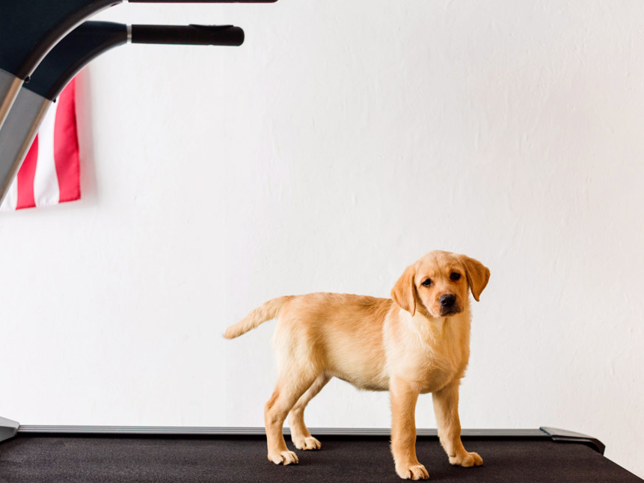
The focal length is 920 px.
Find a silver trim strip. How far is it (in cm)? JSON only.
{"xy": [260, 432], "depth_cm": 214.7}
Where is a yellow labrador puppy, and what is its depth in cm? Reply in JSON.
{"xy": [376, 354], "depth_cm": 183.6}
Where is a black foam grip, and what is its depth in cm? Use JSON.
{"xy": [188, 35], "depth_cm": 174.8}
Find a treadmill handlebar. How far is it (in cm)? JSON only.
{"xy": [111, 38], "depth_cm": 176.1}
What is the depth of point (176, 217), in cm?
263.3
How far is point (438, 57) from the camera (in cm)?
255.0
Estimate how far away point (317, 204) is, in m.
2.566
